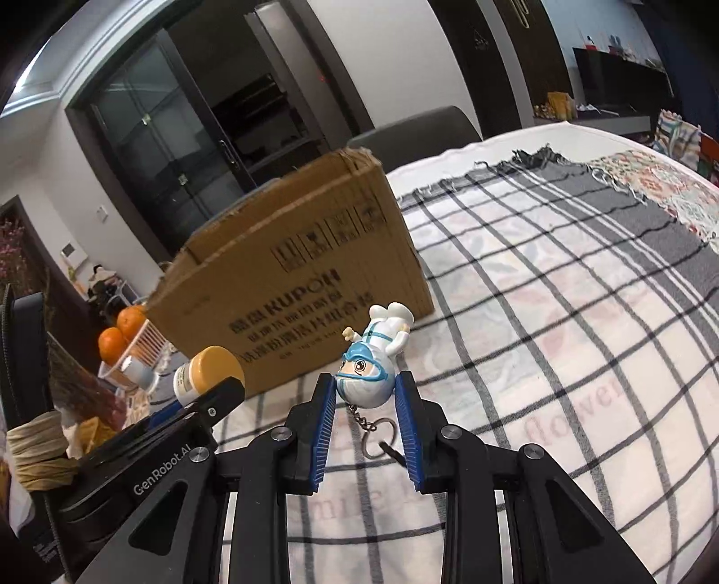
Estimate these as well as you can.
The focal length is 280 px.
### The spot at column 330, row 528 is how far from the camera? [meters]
roughly 0.15 meters

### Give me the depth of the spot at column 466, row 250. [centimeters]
roughly 31 centimeters

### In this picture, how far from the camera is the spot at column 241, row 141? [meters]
roughly 2.80 meters

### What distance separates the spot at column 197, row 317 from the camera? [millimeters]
roughly 200 millimeters

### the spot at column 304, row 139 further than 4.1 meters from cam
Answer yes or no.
no

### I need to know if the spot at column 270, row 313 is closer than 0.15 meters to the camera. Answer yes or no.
no

